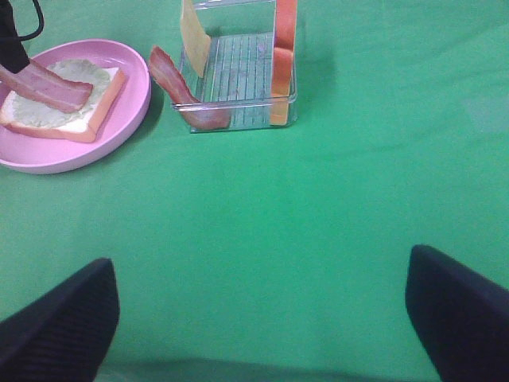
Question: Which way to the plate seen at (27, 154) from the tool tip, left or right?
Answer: left

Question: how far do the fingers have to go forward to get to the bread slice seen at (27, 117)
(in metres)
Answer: 0.342 m

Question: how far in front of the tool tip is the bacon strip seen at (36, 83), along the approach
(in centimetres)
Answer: 33.9 cm

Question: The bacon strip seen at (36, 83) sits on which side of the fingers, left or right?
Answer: left

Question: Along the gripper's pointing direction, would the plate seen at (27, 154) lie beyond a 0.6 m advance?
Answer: no

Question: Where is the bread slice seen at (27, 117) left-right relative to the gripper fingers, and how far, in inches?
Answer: left by 9.6 in

